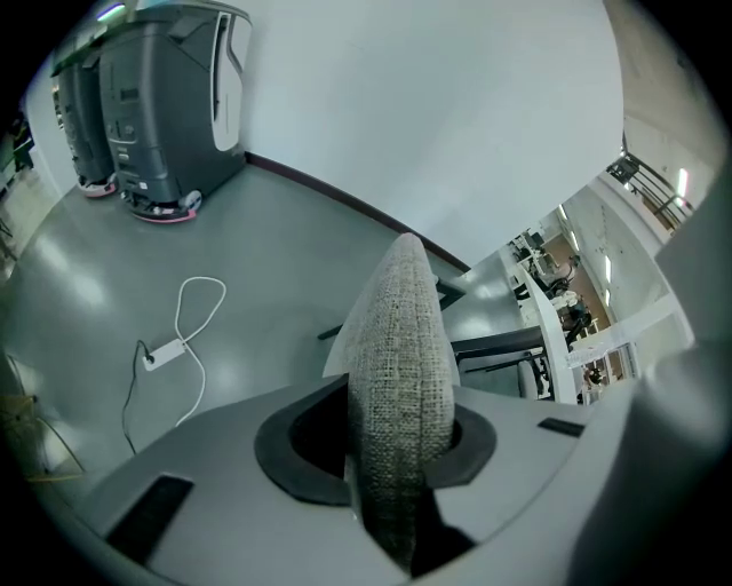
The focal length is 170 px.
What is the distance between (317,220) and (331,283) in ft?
1.643

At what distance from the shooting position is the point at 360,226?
134.9 centimetres

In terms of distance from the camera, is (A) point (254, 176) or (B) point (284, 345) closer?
(B) point (284, 345)

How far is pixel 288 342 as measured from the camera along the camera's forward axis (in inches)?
29.41

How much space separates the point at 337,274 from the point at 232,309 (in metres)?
0.602

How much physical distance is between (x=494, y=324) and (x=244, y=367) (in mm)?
2494

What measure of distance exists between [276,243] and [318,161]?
0.713 m

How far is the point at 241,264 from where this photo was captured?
30.12 inches

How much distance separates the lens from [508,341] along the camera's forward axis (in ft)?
1.966

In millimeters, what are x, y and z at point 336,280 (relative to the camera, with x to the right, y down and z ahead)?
(-186, -76, 1021)

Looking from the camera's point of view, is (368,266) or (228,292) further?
(368,266)

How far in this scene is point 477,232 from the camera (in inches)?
55.79

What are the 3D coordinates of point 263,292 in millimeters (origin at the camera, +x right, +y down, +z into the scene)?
(-512, -6, 775)

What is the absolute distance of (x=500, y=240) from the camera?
1434mm

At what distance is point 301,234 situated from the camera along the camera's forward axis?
102.7 centimetres

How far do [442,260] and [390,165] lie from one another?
111.6 centimetres

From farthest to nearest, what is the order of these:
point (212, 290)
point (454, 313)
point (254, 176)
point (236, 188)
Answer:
point (454, 313), point (254, 176), point (236, 188), point (212, 290)

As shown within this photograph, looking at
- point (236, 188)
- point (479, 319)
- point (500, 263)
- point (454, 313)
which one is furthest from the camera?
point (500, 263)

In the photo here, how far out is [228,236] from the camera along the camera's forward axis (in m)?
0.774

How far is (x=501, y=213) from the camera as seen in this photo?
119.2 cm

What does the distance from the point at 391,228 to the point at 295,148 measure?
1026 millimetres

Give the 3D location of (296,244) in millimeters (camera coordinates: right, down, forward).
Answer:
(-429, -299, 982)

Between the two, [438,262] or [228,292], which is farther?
[438,262]
